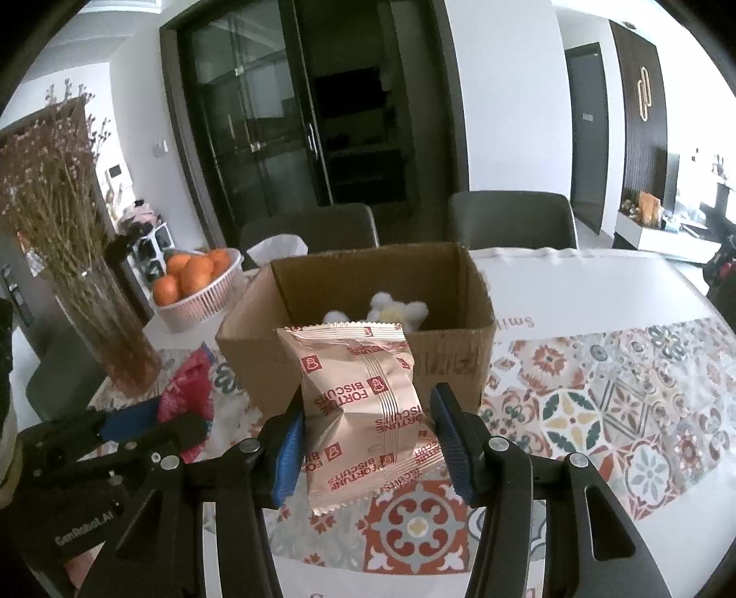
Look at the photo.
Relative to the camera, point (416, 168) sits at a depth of 141.0 cm.
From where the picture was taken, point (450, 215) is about 62.9 cm away.
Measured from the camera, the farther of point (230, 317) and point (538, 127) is point (538, 127).
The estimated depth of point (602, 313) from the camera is 37.4 cm.
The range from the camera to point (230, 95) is 107.9 cm.
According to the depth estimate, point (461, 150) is 112.2 cm from the camera.
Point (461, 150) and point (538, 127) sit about 44.4 cm from each other.
